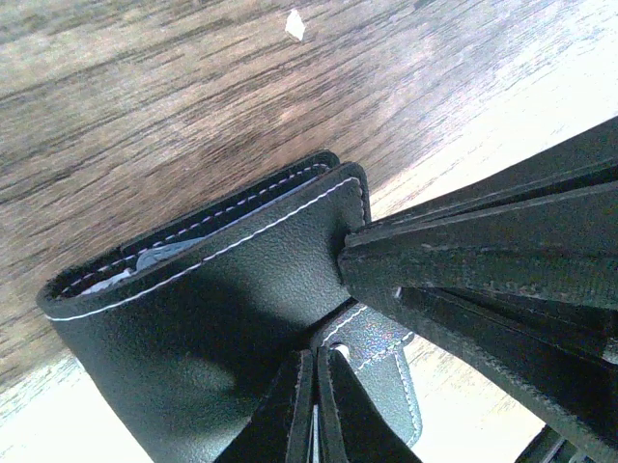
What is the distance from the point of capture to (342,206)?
0.091m

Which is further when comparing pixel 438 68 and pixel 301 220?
pixel 438 68

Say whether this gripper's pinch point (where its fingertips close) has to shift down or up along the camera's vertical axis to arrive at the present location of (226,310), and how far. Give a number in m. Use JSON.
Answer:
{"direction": "up", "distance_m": 0.019}

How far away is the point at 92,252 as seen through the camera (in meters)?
0.079

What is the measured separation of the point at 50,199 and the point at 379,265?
0.067 meters

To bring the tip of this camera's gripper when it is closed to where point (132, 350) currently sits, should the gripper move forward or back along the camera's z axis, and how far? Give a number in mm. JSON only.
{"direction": "back", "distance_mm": 23}

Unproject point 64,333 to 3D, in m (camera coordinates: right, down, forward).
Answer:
(-0.045, 0.018, 0.068)

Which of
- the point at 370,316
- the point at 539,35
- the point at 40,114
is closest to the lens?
the point at 40,114

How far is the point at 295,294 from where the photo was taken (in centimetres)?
9.0

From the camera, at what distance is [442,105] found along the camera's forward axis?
0.398ft

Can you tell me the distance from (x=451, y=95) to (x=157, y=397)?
0.390ft

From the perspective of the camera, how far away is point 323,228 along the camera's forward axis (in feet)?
0.293

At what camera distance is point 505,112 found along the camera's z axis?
0.457 ft

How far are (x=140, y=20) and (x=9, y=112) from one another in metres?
0.029

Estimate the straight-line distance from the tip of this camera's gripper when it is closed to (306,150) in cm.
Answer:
5.7

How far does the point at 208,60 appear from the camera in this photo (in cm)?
8.0

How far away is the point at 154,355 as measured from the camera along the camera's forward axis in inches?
2.93

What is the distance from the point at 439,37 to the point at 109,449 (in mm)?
146

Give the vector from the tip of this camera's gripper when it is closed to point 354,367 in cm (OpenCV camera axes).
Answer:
(1.1, 0.3, 1.1)

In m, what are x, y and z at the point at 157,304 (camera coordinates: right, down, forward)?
(-0.029, 0.013, 0.071)

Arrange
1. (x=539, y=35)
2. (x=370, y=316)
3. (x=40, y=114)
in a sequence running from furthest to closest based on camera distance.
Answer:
1. (x=539, y=35)
2. (x=370, y=316)
3. (x=40, y=114)

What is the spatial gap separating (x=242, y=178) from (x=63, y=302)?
0.149ft

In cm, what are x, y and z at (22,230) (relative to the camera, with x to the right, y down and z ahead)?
(-5.6, -0.1, 7.2)

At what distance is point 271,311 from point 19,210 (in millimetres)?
54

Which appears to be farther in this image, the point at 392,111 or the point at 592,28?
the point at 592,28

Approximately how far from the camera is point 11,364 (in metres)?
0.078

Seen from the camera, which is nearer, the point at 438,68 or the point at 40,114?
the point at 40,114
